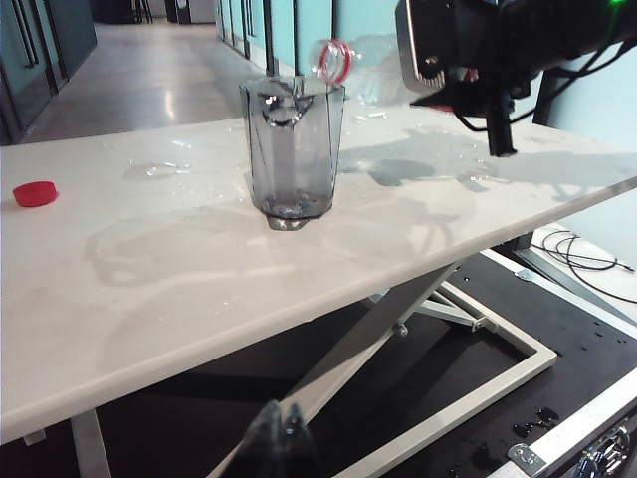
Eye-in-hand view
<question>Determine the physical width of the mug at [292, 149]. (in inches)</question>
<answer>Close to 2.8 in.</answer>
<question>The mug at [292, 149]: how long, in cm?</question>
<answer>It comes to about 12.1 cm.</answer>
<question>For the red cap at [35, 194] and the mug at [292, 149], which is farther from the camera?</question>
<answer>The red cap lies farther out.</answer>
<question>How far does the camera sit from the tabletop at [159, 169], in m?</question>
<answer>About 0.477 m.</answer>
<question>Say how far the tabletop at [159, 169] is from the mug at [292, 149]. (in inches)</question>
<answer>Straight line: 8.1 in.</answer>
